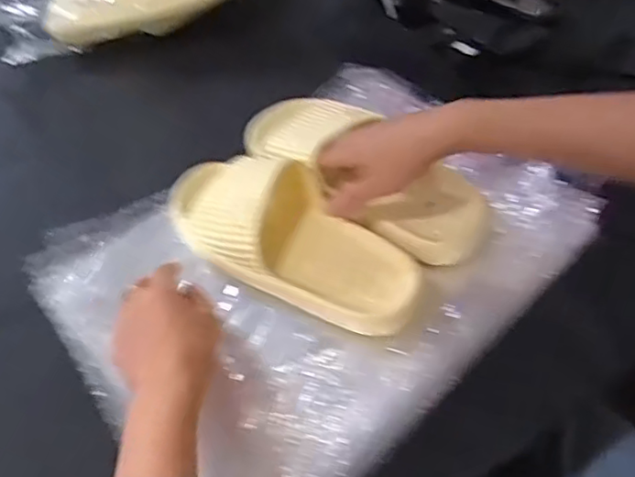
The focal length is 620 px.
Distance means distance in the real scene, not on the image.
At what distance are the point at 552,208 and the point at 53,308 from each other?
1.400ft

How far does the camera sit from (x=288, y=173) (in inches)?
20.40

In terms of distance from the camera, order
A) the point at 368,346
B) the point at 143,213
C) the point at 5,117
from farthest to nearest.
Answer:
1. the point at 5,117
2. the point at 143,213
3. the point at 368,346

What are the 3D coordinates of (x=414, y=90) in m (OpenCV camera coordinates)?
(0.100, -0.152, 0.629)

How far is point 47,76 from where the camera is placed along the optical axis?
2.605 ft

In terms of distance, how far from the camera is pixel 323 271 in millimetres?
506

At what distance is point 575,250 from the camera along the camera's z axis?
1.664 feet

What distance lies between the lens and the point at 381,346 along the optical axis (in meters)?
0.47

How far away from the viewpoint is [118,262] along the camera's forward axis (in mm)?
559

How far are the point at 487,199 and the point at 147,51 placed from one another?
492 millimetres

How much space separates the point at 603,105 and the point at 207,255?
0.33 metres

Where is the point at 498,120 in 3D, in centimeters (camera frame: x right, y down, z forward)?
(12.3, -8.0, 41.3)

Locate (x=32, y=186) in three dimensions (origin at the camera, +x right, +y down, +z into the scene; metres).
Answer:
(-0.320, -0.058, 0.714)

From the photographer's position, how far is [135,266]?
0.56 m

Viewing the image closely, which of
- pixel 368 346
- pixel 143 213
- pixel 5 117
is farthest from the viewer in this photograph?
pixel 5 117

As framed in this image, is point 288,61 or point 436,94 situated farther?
point 288,61

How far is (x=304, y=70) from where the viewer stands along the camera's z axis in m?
0.74

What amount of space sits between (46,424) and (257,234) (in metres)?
0.28

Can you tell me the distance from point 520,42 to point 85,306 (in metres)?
0.58

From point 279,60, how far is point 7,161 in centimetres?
33.6

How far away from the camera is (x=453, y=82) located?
642mm

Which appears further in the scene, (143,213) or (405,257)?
(143,213)

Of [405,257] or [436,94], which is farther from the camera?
[436,94]
